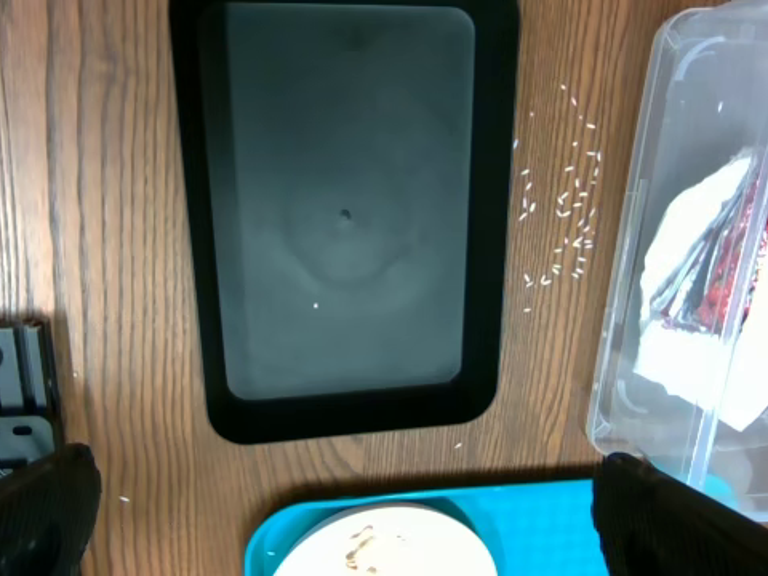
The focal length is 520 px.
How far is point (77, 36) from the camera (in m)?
0.285
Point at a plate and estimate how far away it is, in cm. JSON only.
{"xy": [380, 549], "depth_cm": 39.5}
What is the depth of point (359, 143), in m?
0.324
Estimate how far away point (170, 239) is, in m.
0.321
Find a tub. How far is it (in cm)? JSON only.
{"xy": [636, 320], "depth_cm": 37.5}
